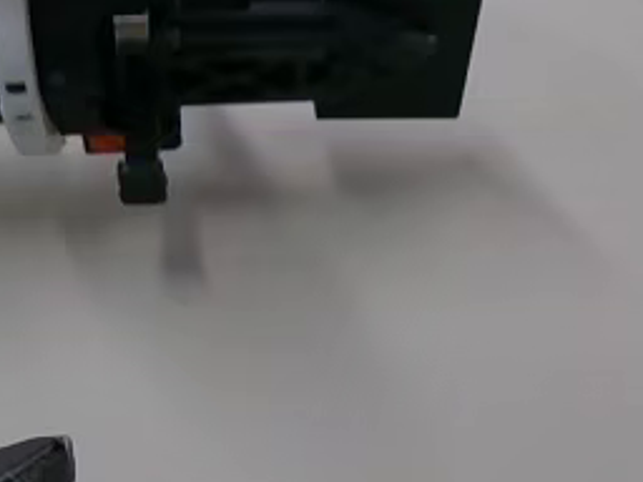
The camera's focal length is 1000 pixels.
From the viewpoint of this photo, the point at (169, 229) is 298 millimetres away.
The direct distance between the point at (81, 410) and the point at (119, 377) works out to 14 millimetres.
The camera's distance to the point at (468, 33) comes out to 280 millimetres.
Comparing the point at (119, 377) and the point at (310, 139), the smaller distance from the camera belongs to the point at (119, 377).
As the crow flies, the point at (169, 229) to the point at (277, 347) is 60 millimetres.
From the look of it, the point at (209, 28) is 262 millimetres from the camera.
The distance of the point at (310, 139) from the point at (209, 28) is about 83 millimetres.
